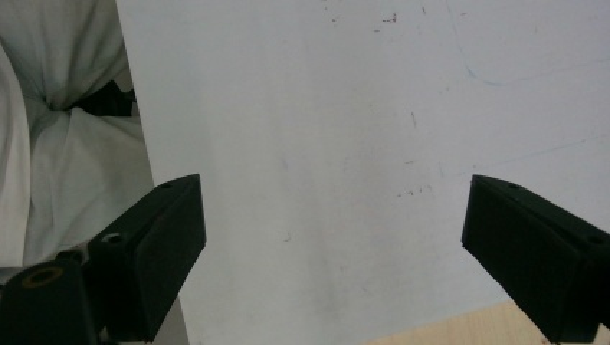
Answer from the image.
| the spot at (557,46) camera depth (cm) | 30 |
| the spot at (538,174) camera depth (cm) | 29 |
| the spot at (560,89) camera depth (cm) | 30 |
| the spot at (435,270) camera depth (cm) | 28 |
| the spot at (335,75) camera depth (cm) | 28 |
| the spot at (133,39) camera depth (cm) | 27 |
